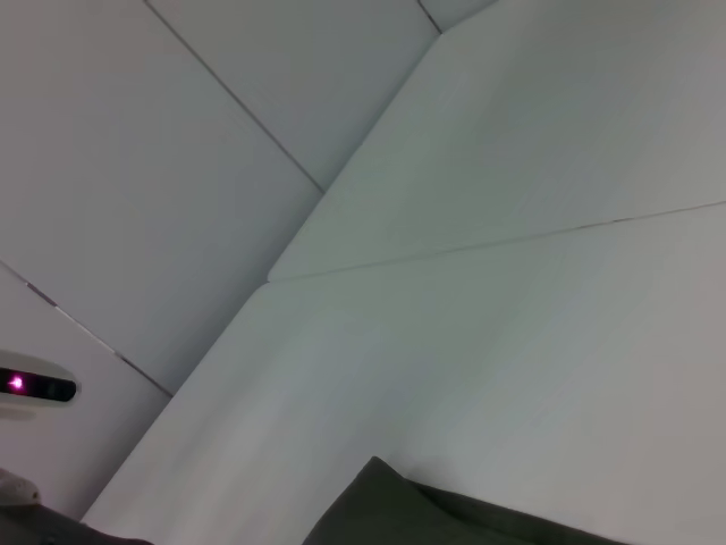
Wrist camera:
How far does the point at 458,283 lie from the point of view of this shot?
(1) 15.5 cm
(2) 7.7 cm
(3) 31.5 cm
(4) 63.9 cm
4

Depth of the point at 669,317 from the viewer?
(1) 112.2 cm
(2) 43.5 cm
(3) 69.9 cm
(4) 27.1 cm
2

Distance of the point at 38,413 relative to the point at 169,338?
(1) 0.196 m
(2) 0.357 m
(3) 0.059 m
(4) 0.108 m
1

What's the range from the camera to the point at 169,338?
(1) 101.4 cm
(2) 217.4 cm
1

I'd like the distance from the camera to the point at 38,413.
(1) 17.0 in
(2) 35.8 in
2

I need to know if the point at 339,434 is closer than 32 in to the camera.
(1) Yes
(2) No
1

